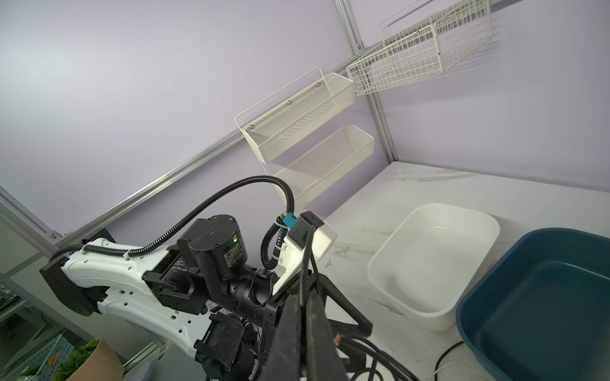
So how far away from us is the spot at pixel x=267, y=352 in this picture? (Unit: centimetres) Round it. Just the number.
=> 7
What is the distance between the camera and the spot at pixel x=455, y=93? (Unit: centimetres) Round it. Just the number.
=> 57
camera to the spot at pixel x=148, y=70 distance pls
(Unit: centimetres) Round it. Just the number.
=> 54
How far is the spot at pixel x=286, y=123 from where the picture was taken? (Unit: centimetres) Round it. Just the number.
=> 68
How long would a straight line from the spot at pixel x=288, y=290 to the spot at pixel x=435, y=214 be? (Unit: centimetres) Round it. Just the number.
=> 42
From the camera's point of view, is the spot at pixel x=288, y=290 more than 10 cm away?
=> yep
